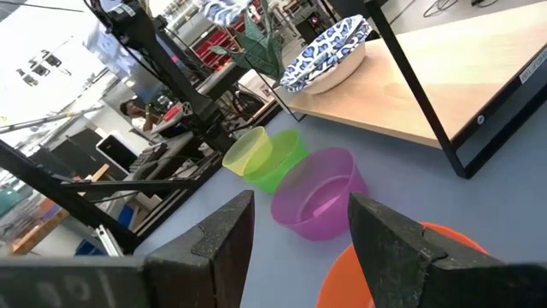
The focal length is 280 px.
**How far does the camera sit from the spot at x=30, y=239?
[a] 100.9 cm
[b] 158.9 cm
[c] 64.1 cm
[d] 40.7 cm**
[b] 158.9 cm

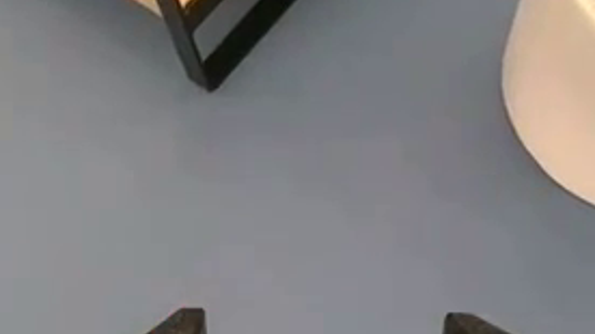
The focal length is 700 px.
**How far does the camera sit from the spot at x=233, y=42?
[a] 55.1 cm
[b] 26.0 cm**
[b] 26.0 cm

